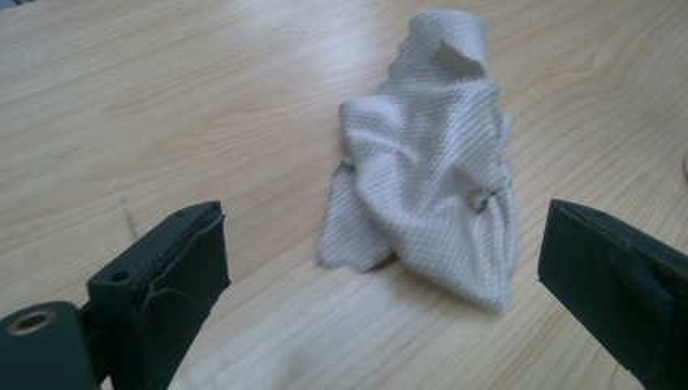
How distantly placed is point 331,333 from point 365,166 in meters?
0.08

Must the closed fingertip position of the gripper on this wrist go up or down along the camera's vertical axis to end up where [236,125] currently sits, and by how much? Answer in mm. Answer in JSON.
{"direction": "up", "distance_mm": 52}

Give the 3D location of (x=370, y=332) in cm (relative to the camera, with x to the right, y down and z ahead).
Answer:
(1.2, 6.0, 15.4)

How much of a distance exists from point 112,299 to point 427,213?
0.434 ft

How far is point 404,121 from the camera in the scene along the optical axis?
0.19 meters

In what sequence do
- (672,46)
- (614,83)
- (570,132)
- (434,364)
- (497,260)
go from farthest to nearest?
(672,46), (614,83), (570,132), (497,260), (434,364)

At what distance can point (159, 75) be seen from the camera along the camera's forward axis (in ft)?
0.83

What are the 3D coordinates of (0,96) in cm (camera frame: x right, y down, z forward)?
(-23.7, -6.8, 24.2)

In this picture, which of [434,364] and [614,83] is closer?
[434,364]

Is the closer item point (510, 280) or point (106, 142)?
point (510, 280)

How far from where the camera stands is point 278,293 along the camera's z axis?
16.4cm

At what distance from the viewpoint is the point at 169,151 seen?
21.3cm

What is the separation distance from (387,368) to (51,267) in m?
0.17

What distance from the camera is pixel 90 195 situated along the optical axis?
19.6cm

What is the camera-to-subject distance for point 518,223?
18.3cm

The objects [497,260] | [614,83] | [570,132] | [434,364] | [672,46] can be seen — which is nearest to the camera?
[434,364]

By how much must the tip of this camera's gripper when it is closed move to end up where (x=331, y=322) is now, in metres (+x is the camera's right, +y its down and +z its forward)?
(-0.015, 0.049, 0.043)

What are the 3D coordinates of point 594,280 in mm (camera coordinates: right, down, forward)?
(55, 19, 77)

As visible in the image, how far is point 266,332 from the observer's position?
6.09 inches

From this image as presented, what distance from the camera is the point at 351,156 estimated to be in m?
0.20

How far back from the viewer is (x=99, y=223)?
186mm

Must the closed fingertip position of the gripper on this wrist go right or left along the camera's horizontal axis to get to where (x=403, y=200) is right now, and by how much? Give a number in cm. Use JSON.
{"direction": "right", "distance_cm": 1.9}

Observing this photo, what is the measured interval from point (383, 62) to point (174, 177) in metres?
0.16

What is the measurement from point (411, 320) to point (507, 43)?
228 millimetres

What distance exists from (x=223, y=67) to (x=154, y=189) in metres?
0.11

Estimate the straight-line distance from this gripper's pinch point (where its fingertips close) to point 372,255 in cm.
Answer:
6.4
